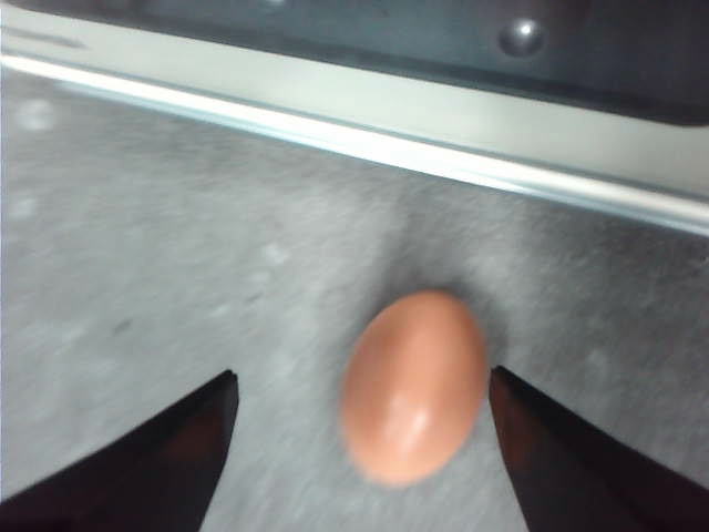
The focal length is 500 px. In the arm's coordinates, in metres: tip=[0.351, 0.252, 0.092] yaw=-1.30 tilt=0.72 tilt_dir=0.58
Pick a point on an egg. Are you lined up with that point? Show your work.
Egg: at (414, 386)
Spot straight below the gripper: (388, 391)
Gap right in the image: about 0.008 m
Gap up in the image: about 0.001 m
Image right, in the arm's axes = (cos(yaw), sin(yaw)) = (cos(-1.30), sin(-1.30)) = (0.267, -0.964)
Image up, in the arm's axes = (-sin(yaw), cos(yaw)) = (0.964, 0.267)
Move = gap right * image right + gap up * image up = 0.008 * (0.267, -0.964) + 0.001 * (0.964, 0.267) = (0.003, -0.007) m
New position = tip + move = (0.351, 0.252) + (0.003, -0.007) = (0.354, 0.245) m
Distance to move = sqrt(0.003^2 + (-0.007)^2) = 0.008 m
Lined up (within 0.02 m)? 0.008 < 0.02, so yes
